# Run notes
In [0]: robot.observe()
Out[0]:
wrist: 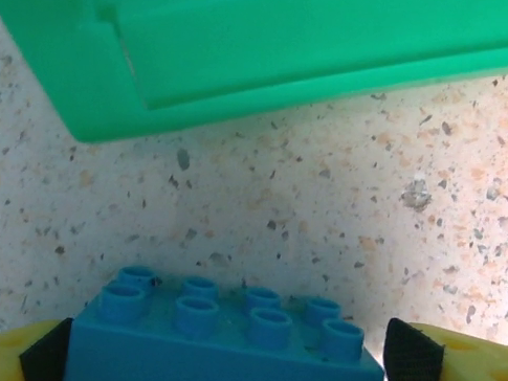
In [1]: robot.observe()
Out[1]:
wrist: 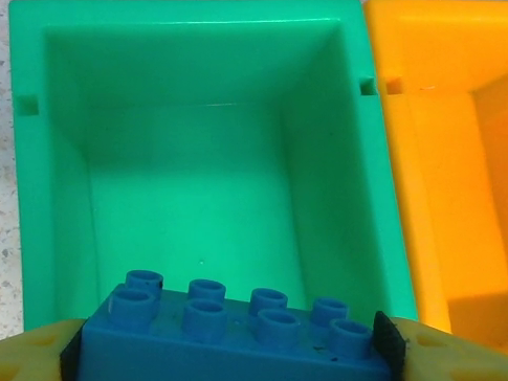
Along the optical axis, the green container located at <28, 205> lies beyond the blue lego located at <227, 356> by 1.6 inches.
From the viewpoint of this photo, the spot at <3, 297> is 6.9 inches away.
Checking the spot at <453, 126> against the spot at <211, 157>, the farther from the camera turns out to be the spot at <453, 126>.
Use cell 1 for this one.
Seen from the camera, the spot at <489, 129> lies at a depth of 9.4 inches.
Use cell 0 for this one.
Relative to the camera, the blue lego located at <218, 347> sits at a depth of 3.2 inches.
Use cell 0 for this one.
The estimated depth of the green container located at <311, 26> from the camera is 2.7 inches.
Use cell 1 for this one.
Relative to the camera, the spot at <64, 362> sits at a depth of 2.8 inches.
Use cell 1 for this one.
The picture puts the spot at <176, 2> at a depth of 5.2 inches.
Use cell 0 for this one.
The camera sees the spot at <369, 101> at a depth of 4.4 inches.
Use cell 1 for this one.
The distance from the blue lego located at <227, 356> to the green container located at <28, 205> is 3.0 inches.
